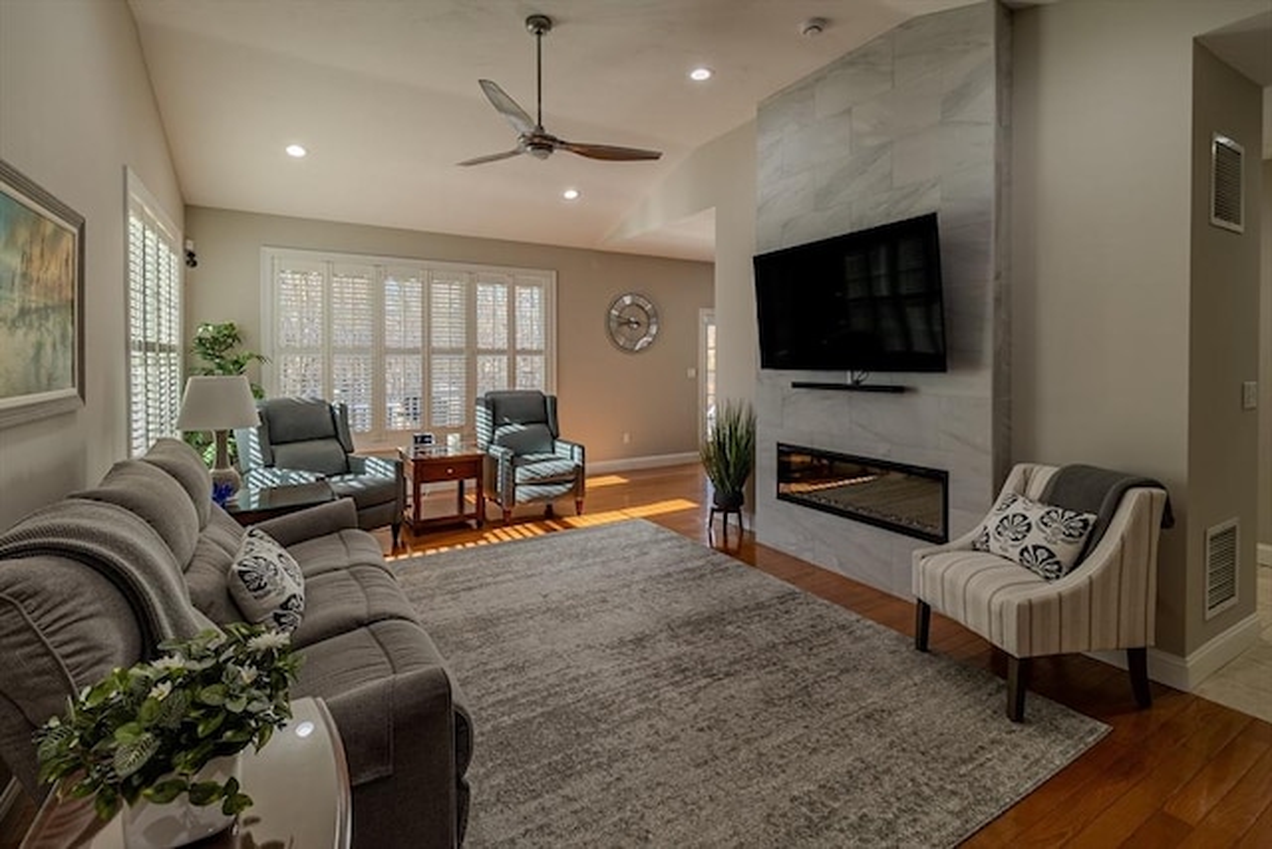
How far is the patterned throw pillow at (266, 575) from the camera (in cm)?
208.4
